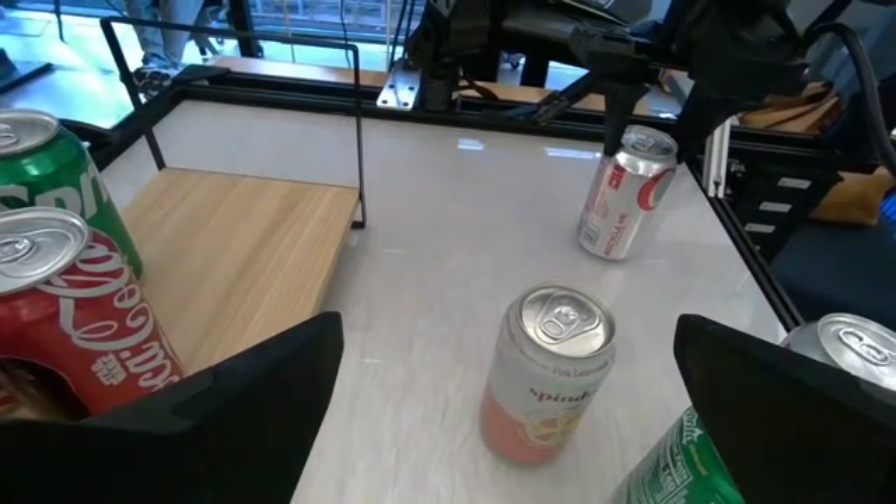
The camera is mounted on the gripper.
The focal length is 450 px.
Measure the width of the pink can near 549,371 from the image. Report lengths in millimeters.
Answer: Around 59 millimeters across.
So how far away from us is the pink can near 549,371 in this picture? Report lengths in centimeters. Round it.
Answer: Approximately 23 centimeters.
